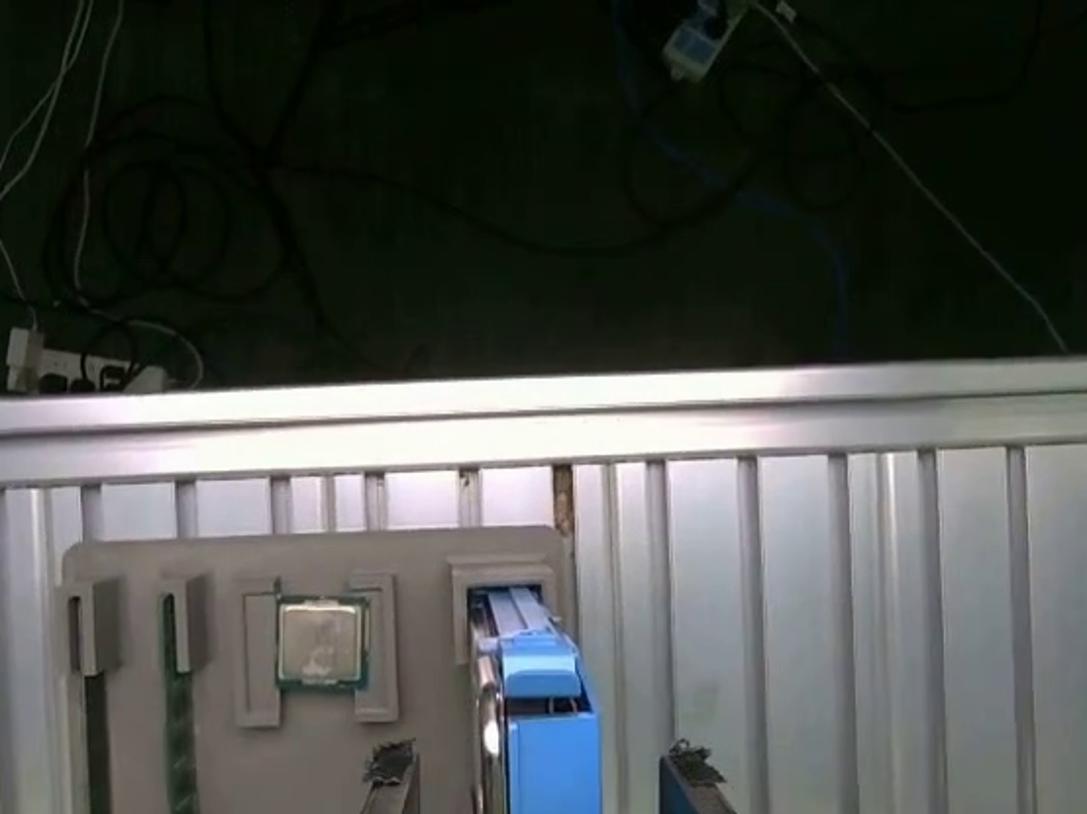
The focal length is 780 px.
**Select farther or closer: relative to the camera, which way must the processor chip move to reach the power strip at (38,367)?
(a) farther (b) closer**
(a)

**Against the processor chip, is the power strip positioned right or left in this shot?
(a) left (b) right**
(a)

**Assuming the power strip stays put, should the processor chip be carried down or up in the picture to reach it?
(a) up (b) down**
(a)

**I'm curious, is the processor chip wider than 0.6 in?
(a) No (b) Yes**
(b)

